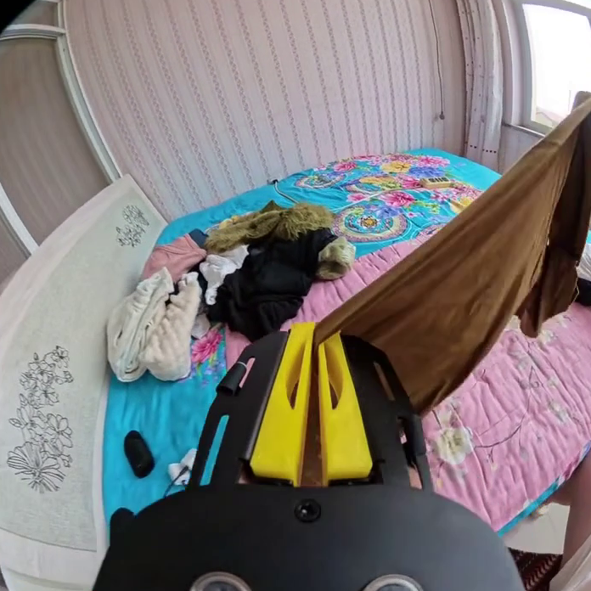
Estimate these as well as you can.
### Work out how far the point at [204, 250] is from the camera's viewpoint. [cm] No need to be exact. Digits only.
92

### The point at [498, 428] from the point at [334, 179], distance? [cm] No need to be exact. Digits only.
139

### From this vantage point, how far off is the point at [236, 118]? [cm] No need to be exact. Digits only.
127

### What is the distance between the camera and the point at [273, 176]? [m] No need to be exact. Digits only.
1.58

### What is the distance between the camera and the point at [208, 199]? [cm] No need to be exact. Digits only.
158

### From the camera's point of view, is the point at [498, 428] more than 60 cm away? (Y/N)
N.

